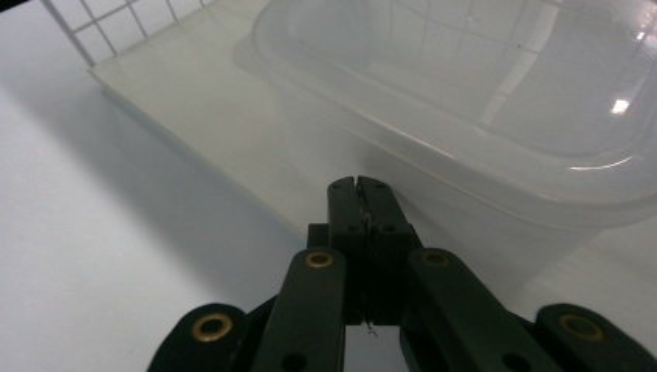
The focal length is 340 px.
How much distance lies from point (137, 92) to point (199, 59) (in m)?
0.043

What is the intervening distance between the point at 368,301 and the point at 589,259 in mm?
90

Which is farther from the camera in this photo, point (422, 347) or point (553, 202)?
point (553, 202)

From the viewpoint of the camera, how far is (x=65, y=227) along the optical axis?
6.53 inches

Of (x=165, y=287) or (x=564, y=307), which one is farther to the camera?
(x=165, y=287)

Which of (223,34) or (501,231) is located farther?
(223,34)

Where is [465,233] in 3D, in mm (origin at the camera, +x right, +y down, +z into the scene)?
(49, 17, 120)

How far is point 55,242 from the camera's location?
161 millimetres

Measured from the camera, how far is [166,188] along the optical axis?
176 mm

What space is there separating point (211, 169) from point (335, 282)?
13.6 cm

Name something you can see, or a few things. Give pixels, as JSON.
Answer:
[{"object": "translucent plastic container", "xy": [479, 99]}]

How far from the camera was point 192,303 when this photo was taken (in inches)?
5.55

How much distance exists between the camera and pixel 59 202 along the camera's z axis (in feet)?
0.573

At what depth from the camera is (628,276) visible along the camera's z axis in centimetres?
12.0

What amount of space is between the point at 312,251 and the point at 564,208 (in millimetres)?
86

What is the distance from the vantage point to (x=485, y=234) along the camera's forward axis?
4.61 inches

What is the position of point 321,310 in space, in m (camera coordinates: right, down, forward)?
(-0.001, 0.021, 0.057)

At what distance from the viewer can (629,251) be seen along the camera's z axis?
12.5 centimetres
